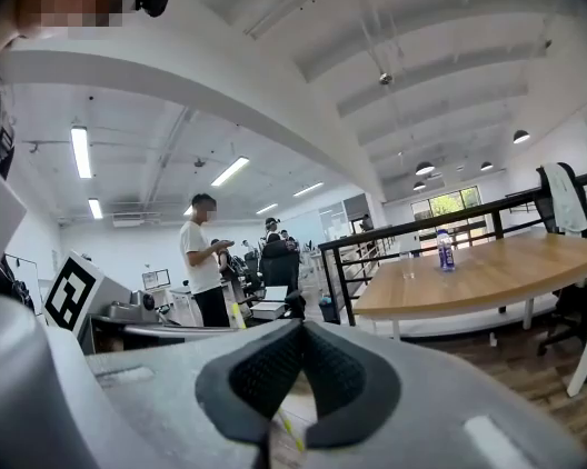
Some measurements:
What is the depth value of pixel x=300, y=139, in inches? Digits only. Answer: 70.9
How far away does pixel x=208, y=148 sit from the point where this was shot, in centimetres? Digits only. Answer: 355.8
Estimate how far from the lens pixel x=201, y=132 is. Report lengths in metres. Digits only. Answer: 2.991
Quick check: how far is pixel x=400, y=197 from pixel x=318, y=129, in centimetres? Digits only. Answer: 600.3
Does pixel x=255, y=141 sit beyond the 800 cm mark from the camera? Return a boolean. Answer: false
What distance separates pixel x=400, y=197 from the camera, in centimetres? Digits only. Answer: 644.8
